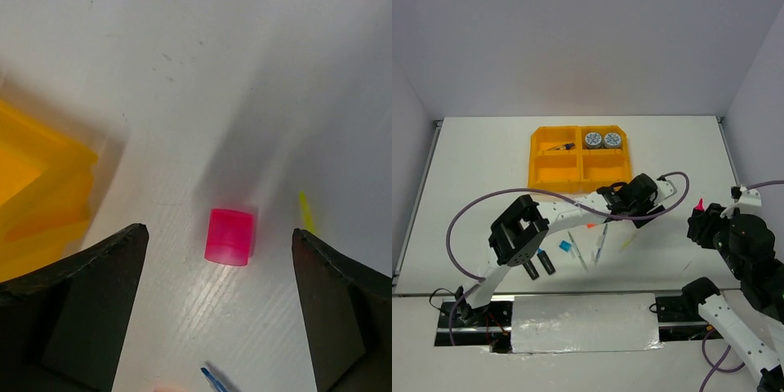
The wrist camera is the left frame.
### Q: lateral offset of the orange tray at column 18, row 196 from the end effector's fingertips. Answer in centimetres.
I'd say 9.9 cm to the left.

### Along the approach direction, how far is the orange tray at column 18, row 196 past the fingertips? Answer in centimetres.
Still 1.7 cm.

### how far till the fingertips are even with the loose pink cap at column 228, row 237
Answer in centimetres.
2.0 cm forward.

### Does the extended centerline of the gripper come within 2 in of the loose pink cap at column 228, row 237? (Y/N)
Y.

